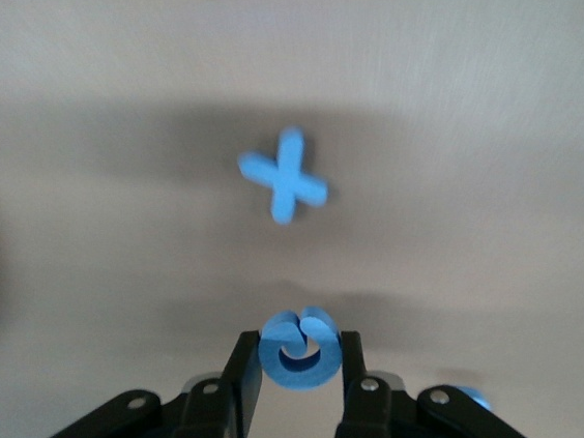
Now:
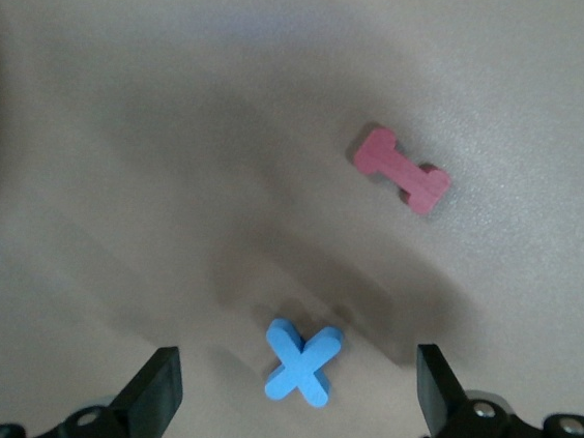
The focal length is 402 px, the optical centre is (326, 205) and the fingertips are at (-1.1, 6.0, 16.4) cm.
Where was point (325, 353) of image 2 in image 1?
[294, 152]
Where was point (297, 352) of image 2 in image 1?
[276, 170]
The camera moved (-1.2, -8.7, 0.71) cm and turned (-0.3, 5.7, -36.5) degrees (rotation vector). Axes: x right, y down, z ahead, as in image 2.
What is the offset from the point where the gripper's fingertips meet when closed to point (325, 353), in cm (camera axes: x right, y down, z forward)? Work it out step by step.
In image 1: (294, 152)
Lens distortion: small
Without the rotation = (294, 152) rotated by (0.3, -5.7, 36.5) degrees = (295, 128)
Disparity in y = 128 − 353 = -225 px
Pixels from centre = 128 − 205 = -77 px
Depth = (focal length × move down − pixels from centre × move ahead) / disparity = (402 × (-8.7) − (-77) × 0.71) / (-225) = (-3497.4 − (-54.67)) / (-225) = -3442.73 / (-225) = 15.3 cm
Right of the camera = (x − centre x) × depth / focal length = (325 − 326) × 15.3 / 402 = 0.0 cm
Down from the camera = (y − centre y) × depth / focal length = (353 − 205) × 15.3 / 402 = 5.6 cm
From the fingertips = (right, down, depth) − fingertips = (0.0, 5.6, 15.3) − (-1.1, 6.0, 16.4) = (1.1, -0.4, -1.1) cm
Is that point where the fingertips would close? yes
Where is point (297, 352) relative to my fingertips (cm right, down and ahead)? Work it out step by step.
In image 1: (276, 170)
Lens distortion: small
Without the rotation = (276, 170) rotated by (0.3, -5.7, 36.5) degrees = (269, 132)
Disparity in y = 132 − 352 = -220 px
Pixels from centre = 132 − 205 = -73 px
Depth = (focal length × move down − pixels from centre × move ahead) / disparity = (402 × (-8.7) − (-73) × 0.71) / (-220) = (-3497.4 − (-51.83)) / (-220) = -3445.57 / (-220) = 15.7 cm
Right of the camera = (x − centre x) × depth / focal length = (297 − 326) × 15.7 / 402 = -1.1 cm
Down from the camera = (y − centre y) × depth / focal length = (352 − 205) × 15.7 / 402 = 5.7 cm
From the fingertips = (right, down, depth) − fingertips = (-1.1, 5.7, 15.7) − (-1.1, 6.0, 16.4) = (0.0, -0.3, -0.7) cm
Is that point where the fingertips would close? yes
